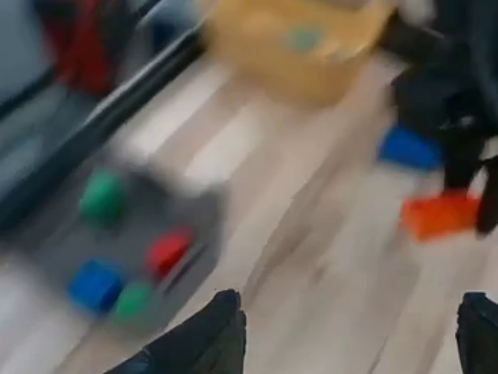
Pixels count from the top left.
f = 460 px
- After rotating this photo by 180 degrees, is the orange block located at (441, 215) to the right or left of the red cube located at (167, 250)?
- left
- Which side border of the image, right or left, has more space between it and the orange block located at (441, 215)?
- left
